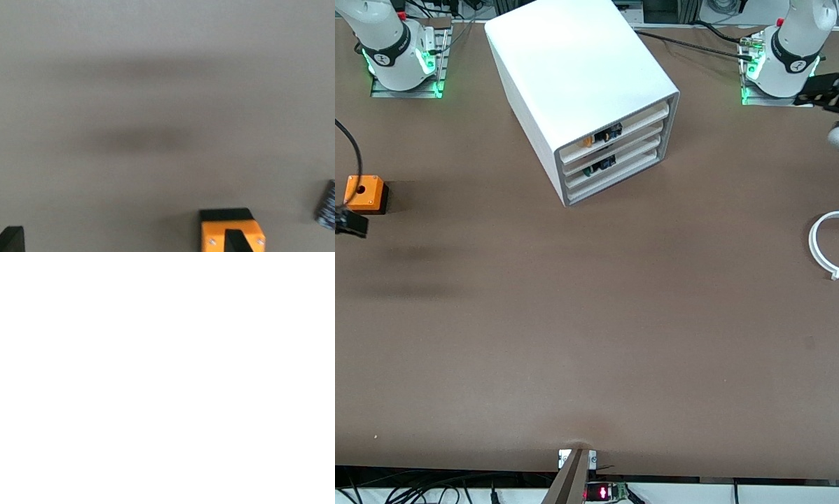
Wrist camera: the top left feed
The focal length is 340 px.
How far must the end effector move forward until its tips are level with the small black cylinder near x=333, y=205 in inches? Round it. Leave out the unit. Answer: 11
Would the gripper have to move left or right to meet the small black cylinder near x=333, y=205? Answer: right
